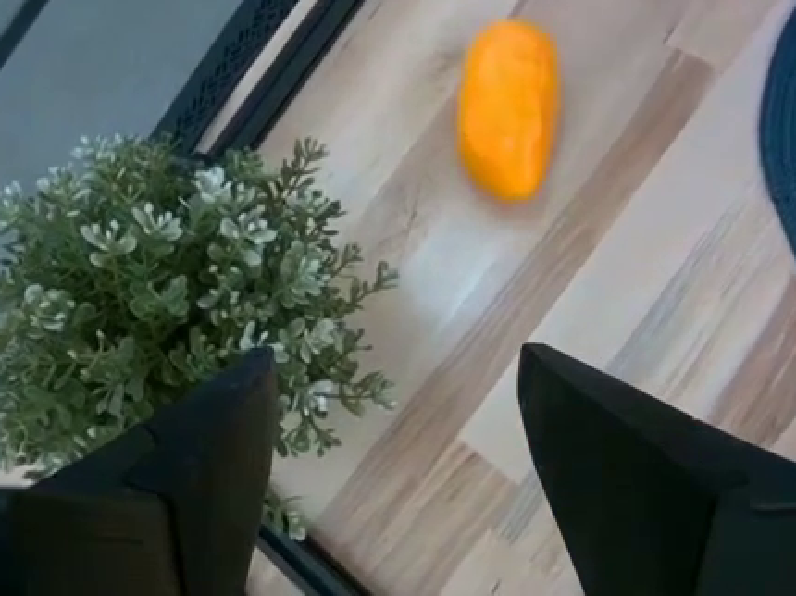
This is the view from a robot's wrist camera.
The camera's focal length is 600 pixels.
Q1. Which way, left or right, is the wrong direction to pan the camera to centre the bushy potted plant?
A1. right

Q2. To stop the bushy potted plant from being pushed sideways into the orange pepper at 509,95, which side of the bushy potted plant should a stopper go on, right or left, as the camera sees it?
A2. right

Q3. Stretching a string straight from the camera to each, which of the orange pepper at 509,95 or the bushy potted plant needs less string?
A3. the bushy potted plant

